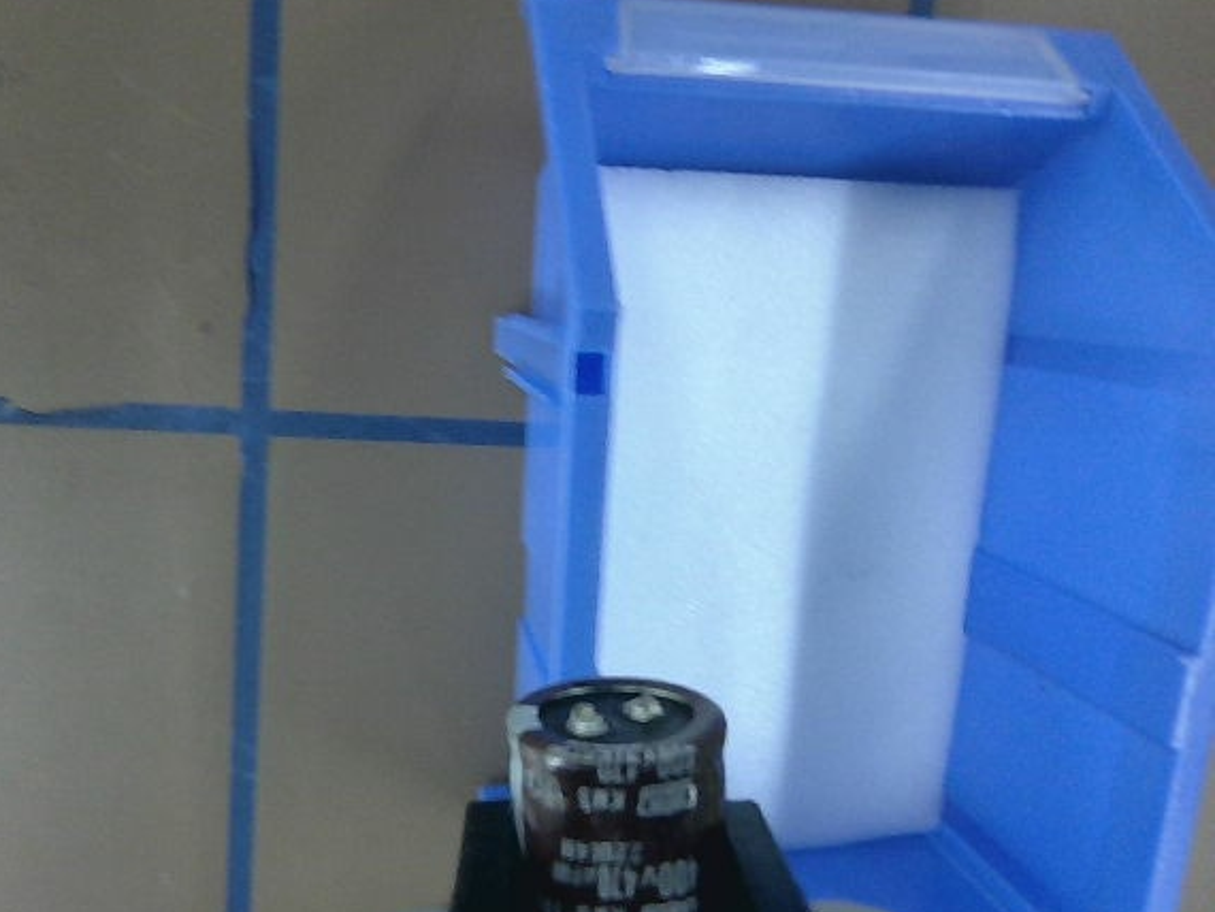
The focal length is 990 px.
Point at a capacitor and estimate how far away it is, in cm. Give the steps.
Position in the image: (614, 757)
Edge pixels: (521, 842), (723, 842)
Span in the image = 723 - 521 = 202 px
Real span ≈ 2.7 cm
Distance = focal length * real span / span in the image = 990 * 2.7 / 202 = 13.2 cm
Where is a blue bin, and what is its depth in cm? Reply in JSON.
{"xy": [1060, 842], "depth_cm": 35.5}
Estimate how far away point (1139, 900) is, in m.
0.322
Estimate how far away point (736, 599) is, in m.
0.388
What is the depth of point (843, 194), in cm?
36.2
